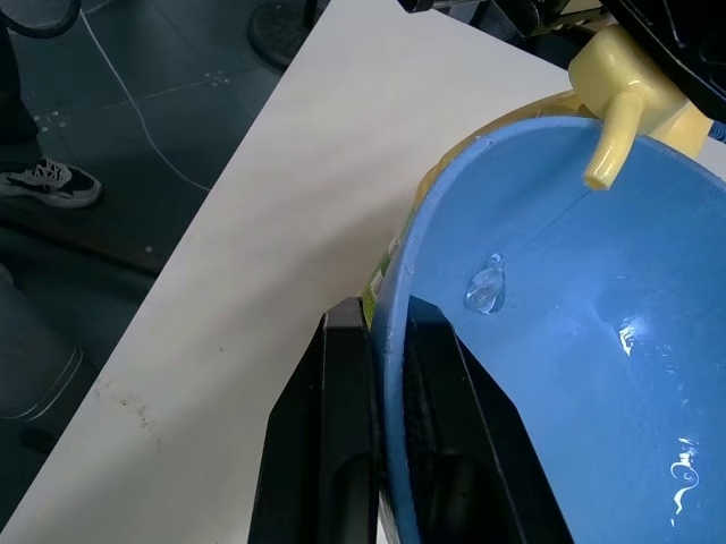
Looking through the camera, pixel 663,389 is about 14.5 centimeters away.
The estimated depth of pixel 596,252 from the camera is 14.3 centimeters.
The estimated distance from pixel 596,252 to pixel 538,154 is 5.8 centimeters.
